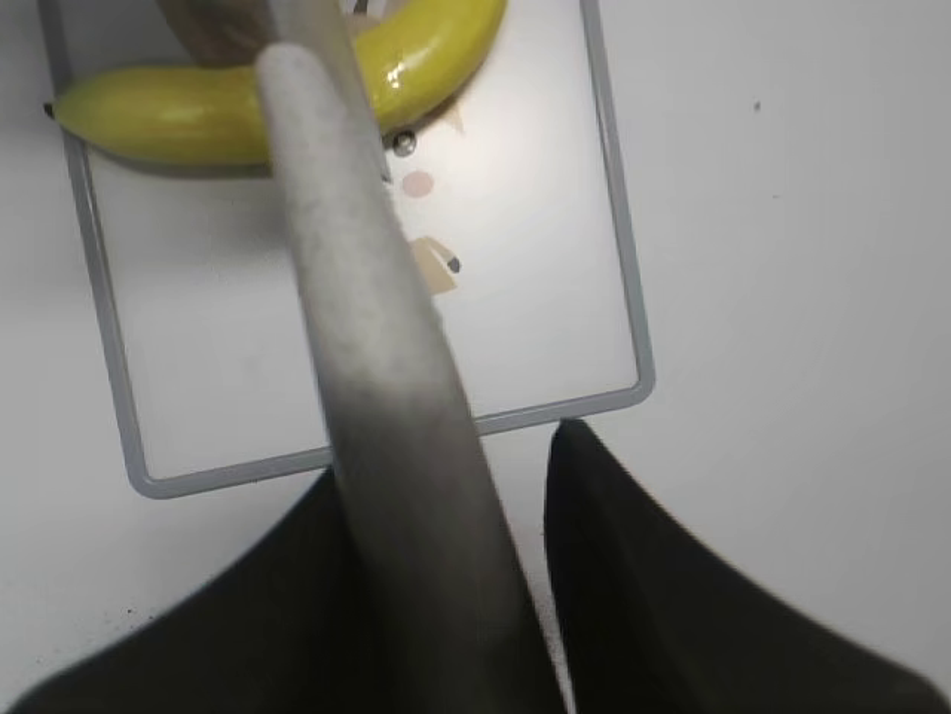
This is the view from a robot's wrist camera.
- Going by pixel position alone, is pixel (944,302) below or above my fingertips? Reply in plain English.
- Pixel (944,302) appears above the fingertips in the photo.
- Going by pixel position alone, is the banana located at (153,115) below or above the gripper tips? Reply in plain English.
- The banana located at (153,115) appears above the gripper tips in the camera image.
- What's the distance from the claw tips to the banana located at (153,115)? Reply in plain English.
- The banana located at (153,115) lies roughly 0.207 m from the fingertips.
